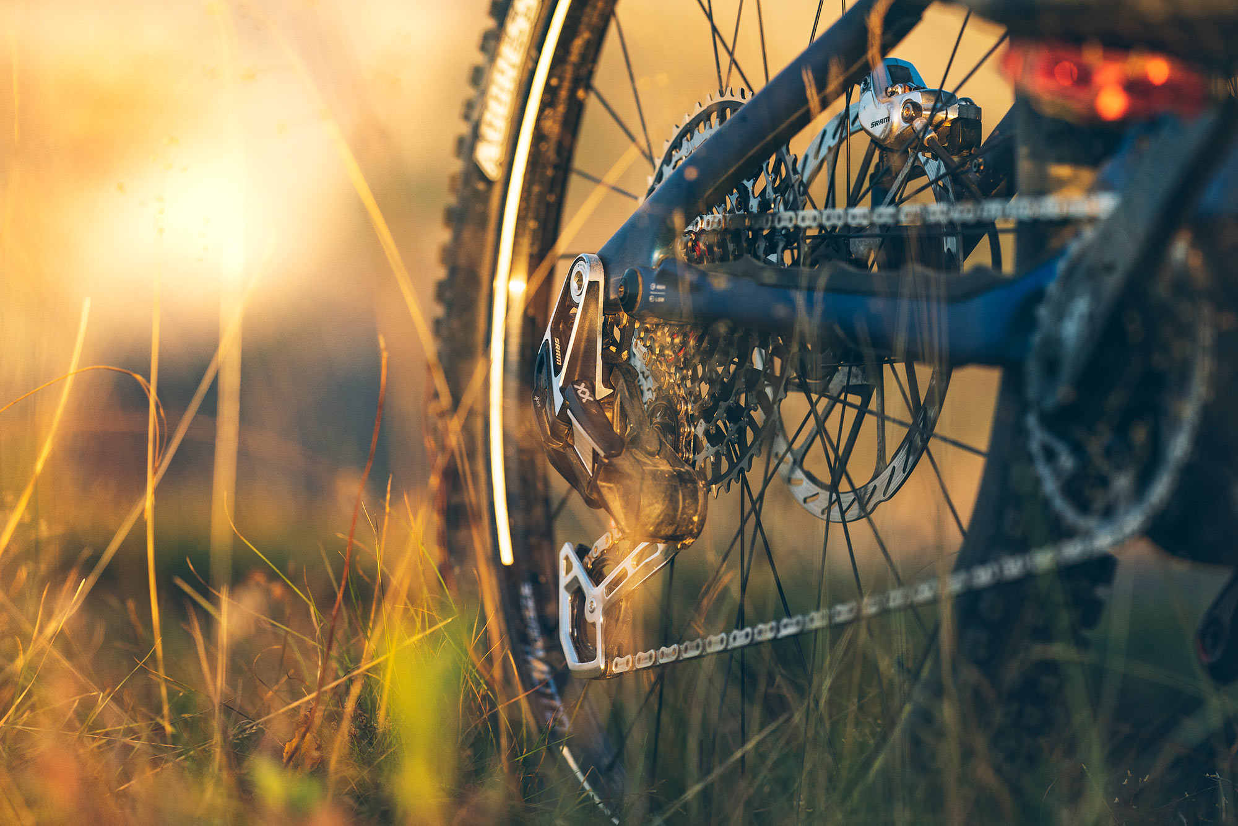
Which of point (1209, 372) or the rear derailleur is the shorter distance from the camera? Point (1209, 372)
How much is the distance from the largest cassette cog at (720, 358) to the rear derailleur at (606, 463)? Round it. 8 cm
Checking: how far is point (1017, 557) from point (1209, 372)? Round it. 10 cm
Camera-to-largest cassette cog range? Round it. 67 cm
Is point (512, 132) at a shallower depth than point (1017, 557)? No
